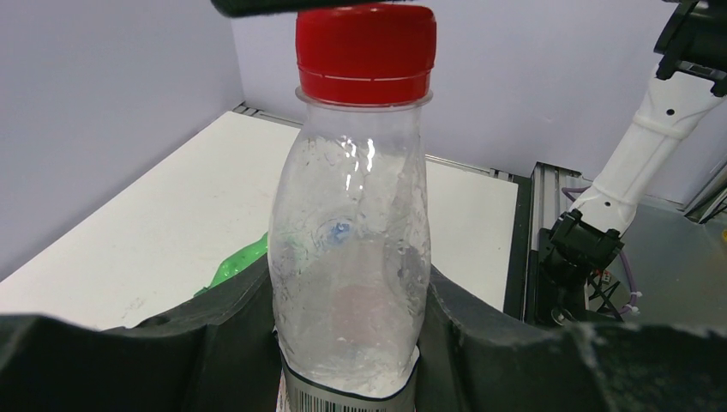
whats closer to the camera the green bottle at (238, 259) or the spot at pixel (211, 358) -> the spot at pixel (211, 358)
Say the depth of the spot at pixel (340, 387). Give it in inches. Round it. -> approximately 4 in
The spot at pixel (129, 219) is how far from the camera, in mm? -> approximately 640 mm
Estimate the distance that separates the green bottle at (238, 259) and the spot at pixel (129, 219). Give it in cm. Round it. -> approximately 26 cm
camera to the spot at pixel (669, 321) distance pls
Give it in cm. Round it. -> approximately 54 cm
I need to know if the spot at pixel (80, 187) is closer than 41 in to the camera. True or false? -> true
